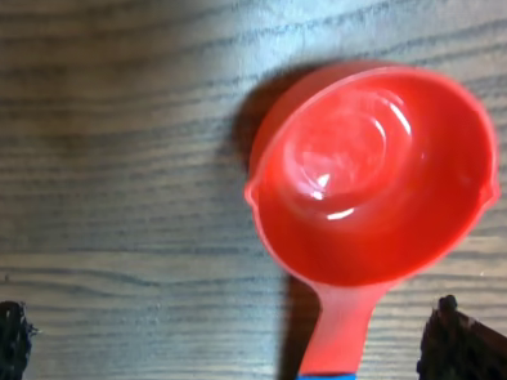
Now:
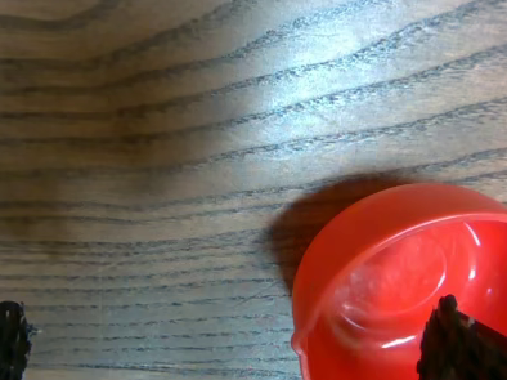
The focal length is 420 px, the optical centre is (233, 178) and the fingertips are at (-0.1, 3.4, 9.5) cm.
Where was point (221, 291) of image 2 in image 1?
[190, 176]
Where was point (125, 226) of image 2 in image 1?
[101, 119]
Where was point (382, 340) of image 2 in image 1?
[332, 210]
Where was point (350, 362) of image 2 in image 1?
[304, 229]
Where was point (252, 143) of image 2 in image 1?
[210, 37]
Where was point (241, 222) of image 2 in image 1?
[203, 111]
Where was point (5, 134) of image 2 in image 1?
out of view
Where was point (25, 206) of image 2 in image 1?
[10, 104]
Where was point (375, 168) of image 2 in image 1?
[321, 57]
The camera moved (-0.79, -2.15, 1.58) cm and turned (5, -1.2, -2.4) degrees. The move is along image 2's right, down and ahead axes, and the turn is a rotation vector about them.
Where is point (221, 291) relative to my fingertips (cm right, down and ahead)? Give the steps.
In image 1: (190, 176)
Lens distortion: small
Without the rotation = (190, 176) rotated by (-5, 1.2, 2.4) degrees = (198, 211)
Shift in y = 211 − 291 = -80 px
Pixels from centre = 211 − 178 = 33 px
Depth = (focal length × move down − pixels from centre × move ahead) ÷ shift = (420 × (-2.15) − 33 × 1.58) ÷ (-80) = (-903 − 52.14) ÷ (-80) = -955.14 ÷ (-80) = 11.9 cm
Right of the camera = (x − centre x) × depth ÷ focal length = (221 − 233) × 11.9 ÷ 420 = -0.3 cm
Down from the camera = (y − centre y) × depth ÷ focal length = (291 − 178) × 11.9 ÷ 420 = 3.2 cm
From the fingertips = (right, down, depth) − fingertips = (-0.3, 3.2, 11.9) − (-0.1, 3.4, 9.5) = (-0.2, -0.2, 2.4) cm
Between the fingers? no
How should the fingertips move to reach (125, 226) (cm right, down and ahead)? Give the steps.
In image 1: (101, 119)
Lens distortion: small
Without the rotation = (101, 119) rotated by (-5, 1.2, 2.4) degrees = (114, 151)
Shift in y = 151 − 226 = -75 px
Pixels from centre = 151 − 178 = -27 px
Depth = (focal length × move down − pixels from centre × move ahead) ÷ shift = (420 × (-2.15) − (-27) × 1.58) ÷ (-75) = (-903 − (-42.66)) ÷ (-75) = -860.34 ÷ (-75) = 11.5 cm
Right of the camera = (x − centre x) × depth ÷ focal length = (125 − 233) × 11.5 ÷ 420 = -3.0 cm
Down from the camera = (y − centre y) × depth ÷ focal length = (226 − 178) × 11.5 ÷ 420 = 1.3 cm
From the fingertips = (right, down, depth) − fingertips = (-3.0, 1.3, 11.5) − (-0.1, 3.4, 9.5) = (-2.9, -2.1, 2.0) cm
Between the fingers? no
